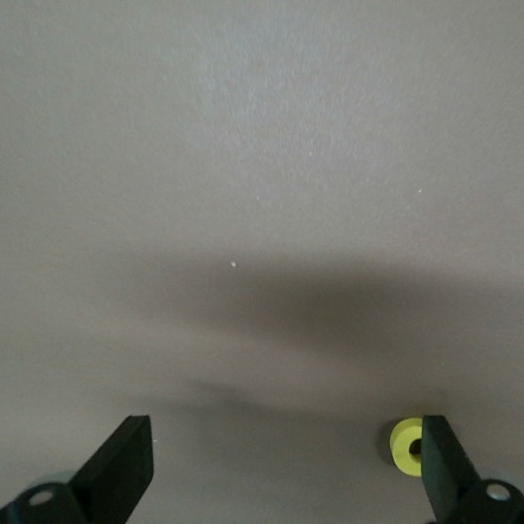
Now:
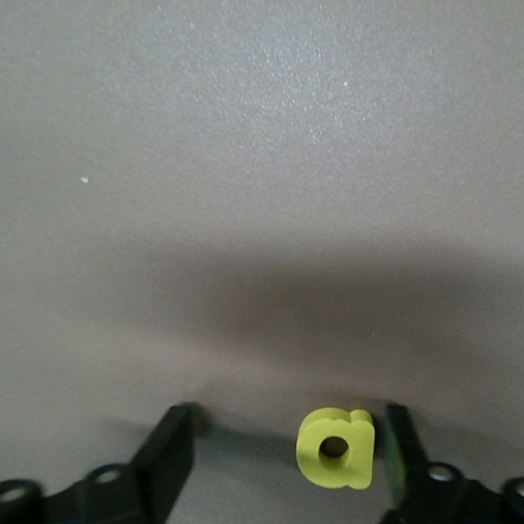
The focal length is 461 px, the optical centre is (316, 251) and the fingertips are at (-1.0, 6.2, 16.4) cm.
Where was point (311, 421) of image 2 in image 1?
[403, 429]
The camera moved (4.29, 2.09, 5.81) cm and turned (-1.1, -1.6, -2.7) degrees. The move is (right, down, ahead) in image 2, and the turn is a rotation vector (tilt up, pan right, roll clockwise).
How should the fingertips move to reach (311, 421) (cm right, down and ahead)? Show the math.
In image 1: (403, 429)
Lens distortion: small
With the camera's turn undone = (403, 429) rotated by (1.1, 1.6, 2.7) degrees = (407, 424)
Shift in x = 407 - 311 = 96 px
Pixels from centre = 407 - 316 = 91 px
Depth = (focal length · move right - pixels from centre · move ahead) / shift = (461 · 4.29 - 91 · 5.81) / 96 = (1977.69 - 528.71) / 96 = 1448.98 / 96 = 15.1 cm
Right of the camera = (x - centre x) · depth / focal length = (311 - 316) · 15.1 / 461 = -0.2 cm
Down from the camera = (y - centre y) · depth / focal length = (421 - 251) · 15.1 / 461 = 5.6 cm
From the fingertips = (right, down, depth) - fingertips = (-0.2, 5.6, 15.1) - (-1.0, 6.2, 16.4) = (0.8, -0.6, -1.3) cm
Between the fingers? yes
